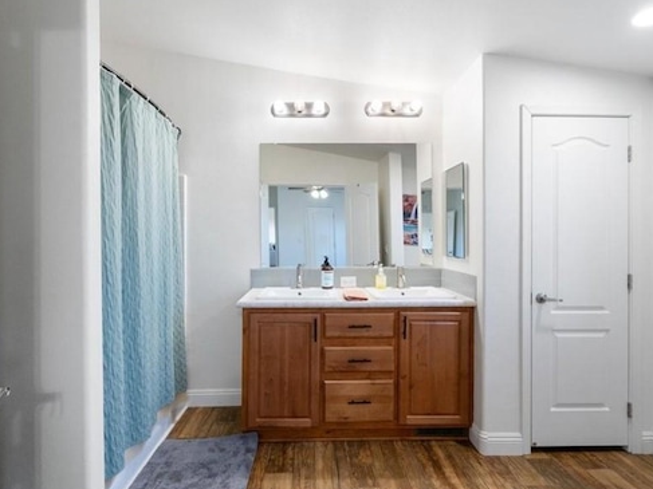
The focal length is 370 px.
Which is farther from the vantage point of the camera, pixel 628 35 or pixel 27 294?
pixel 628 35

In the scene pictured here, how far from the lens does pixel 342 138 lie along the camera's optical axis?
283 cm

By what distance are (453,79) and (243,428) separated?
8.87ft

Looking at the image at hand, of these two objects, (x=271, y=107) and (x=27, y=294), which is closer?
(x=27, y=294)

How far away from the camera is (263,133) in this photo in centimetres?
279

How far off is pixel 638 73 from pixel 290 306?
99.2 inches

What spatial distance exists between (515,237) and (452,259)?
0.50 metres

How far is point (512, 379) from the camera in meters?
2.23

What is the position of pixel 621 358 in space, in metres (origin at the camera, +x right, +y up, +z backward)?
(1.76, -0.68, -2.26)

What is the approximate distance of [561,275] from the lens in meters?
2.24

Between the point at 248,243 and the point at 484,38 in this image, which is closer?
the point at 484,38

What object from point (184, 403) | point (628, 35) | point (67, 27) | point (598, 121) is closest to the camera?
point (67, 27)

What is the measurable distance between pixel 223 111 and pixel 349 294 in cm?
167

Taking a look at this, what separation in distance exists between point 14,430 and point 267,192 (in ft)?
6.76

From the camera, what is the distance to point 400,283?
278cm

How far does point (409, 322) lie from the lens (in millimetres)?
2289

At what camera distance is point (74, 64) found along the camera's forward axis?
1001mm

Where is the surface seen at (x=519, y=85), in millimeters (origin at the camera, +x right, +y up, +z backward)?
(1158, 962, -2215)

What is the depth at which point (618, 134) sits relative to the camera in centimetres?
223

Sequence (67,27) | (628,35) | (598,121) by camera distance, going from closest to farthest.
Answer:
(67,27) → (628,35) → (598,121)

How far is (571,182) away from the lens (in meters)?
2.23

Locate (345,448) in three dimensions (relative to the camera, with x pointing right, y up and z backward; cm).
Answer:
(11, -124, -226)

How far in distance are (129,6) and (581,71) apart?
2.74m
